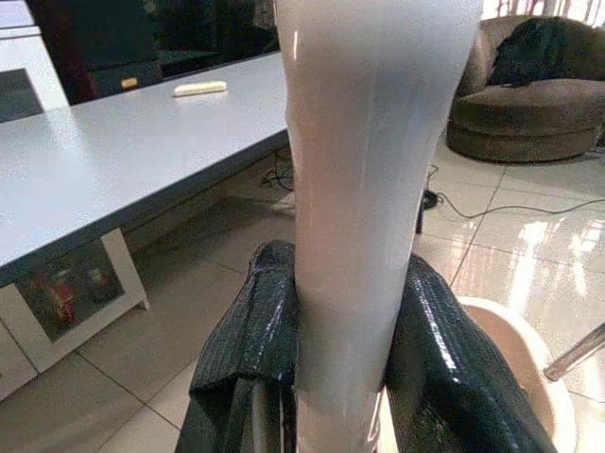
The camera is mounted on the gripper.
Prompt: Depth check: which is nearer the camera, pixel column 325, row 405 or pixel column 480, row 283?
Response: pixel column 325, row 405

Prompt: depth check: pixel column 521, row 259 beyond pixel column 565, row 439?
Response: yes

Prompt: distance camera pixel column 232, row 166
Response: 49.7 centimeters

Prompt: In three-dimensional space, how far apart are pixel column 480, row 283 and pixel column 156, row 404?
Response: 96.5 centimeters

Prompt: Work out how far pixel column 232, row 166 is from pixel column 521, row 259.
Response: 112.9 centimeters

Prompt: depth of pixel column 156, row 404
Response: 91.2 centimeters

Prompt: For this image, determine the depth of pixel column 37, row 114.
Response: 90.2 centimeters

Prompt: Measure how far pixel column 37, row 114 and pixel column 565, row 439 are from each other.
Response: 114.2 centimeters

